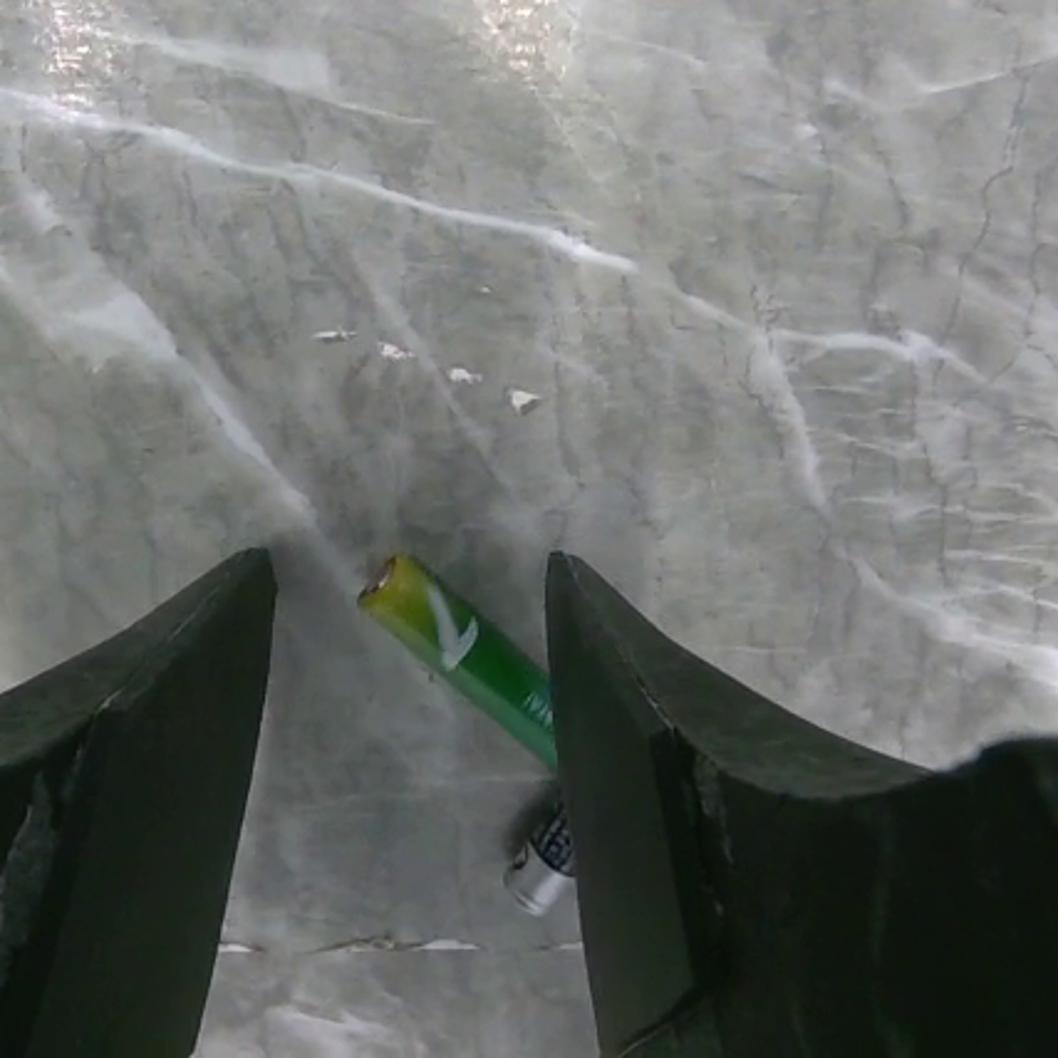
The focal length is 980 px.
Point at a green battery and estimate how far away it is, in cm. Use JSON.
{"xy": [410, 600], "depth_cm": 14.7}
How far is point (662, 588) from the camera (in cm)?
15.4
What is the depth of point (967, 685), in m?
0.160
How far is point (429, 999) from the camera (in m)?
0.178
